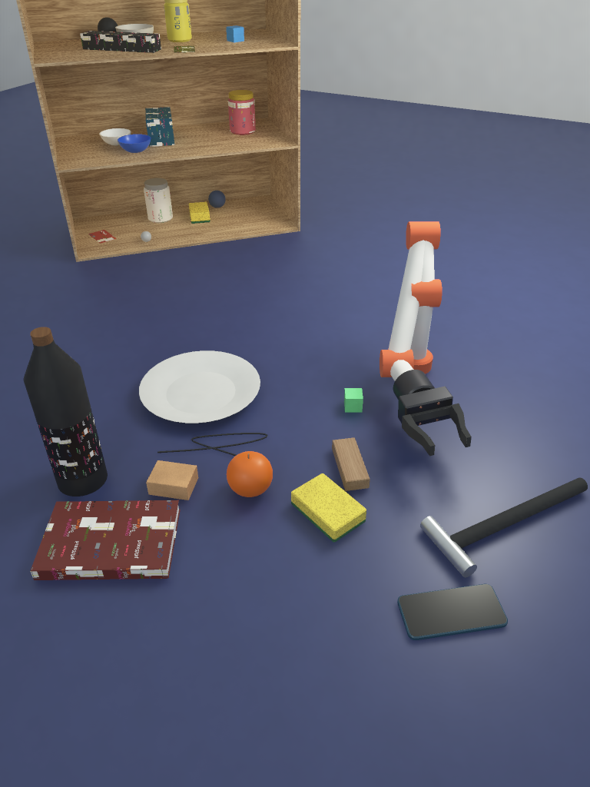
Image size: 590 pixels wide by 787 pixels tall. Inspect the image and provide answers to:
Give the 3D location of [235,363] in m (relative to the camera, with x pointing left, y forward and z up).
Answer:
(0.131, 1.426, 0.067)

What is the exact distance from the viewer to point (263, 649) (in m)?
0.90

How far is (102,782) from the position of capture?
76.8 cm

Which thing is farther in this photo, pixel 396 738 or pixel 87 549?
pixel 87 549

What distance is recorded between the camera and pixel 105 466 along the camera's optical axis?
1166mm

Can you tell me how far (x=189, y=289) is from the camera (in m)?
1.73

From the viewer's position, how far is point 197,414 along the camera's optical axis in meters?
1.30

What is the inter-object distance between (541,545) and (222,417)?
61.6cm

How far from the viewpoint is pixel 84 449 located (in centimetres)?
108.5

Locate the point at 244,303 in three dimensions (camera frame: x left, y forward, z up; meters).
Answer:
(0.130, 1.668, 0.230)

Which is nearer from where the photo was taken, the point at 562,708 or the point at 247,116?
the point at 562,708

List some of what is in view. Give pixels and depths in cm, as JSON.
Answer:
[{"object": "phone", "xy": [451, 612], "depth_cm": 94.0}, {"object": "hammer", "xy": [494, 524], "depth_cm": 105.0}]

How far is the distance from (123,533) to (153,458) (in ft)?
0.66

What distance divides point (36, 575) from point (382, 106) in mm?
2924

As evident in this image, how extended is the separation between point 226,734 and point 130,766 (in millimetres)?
118

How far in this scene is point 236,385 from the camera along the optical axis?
1381 millimetres

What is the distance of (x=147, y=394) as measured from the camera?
133.7cm

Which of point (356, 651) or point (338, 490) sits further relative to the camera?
point (338, 490)
